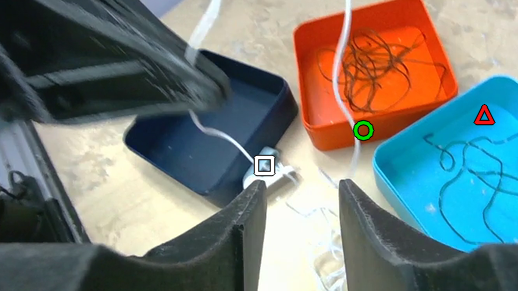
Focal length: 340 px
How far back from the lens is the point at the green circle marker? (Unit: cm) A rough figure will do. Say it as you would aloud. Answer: forty-one centimetres
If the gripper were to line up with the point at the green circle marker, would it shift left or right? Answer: right
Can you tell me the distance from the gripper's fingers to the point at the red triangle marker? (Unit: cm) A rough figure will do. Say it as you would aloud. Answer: thirty-five centimetres
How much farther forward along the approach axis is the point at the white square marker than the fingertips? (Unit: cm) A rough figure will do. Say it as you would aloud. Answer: eighteen centimetres
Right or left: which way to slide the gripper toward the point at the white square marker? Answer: left
